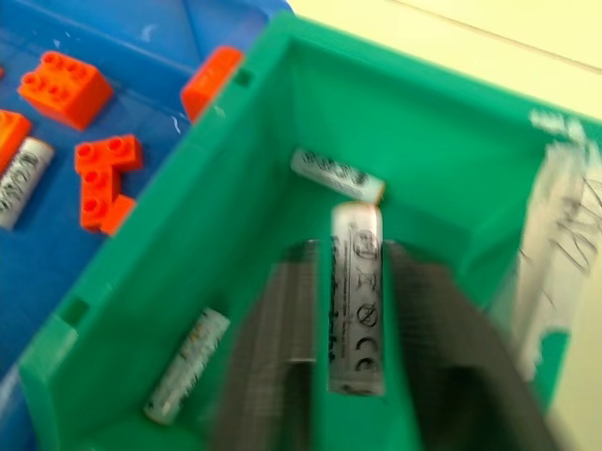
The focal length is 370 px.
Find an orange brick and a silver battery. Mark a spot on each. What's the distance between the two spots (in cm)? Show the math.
Orange brick: at (68, 89), depth: about 20.9 cm
Silver battery: at (162, 408), depth: about 15.9 cm
Offset across the image: about 17.2 cm
Depth offset = 20.9 - 15.9 = 5.0 cm
Total distance = sqrt(offset across the image^2 + depth offset^2) = sqrt(17.2^2 + 5.0^2) = 17.9 cm
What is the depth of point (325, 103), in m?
0.157
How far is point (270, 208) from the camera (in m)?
0.194
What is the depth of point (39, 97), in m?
0.209
